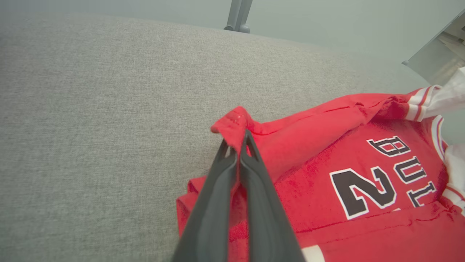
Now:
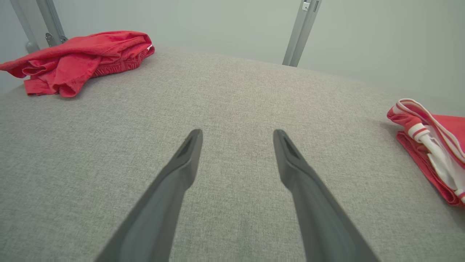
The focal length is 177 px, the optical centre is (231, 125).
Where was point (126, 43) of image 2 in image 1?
out of view
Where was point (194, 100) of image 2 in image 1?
[90, 171]
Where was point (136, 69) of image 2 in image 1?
out of view
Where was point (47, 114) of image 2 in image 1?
out of view
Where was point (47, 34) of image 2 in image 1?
out of view
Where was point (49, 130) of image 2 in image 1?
out of view
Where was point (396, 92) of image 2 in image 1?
[364, 67]
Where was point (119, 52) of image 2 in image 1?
out of view
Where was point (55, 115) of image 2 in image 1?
out of view
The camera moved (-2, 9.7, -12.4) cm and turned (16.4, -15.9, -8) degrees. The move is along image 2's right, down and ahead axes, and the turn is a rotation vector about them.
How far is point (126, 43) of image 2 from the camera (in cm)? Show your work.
Same point in image 1: out of view, so can't triangulate
Depth: about 28.3 cm
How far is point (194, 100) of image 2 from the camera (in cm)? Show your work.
Same point in image 1: (90, 171)
Lens distortion: too large to triangulate
Depth: about 26.4 cm
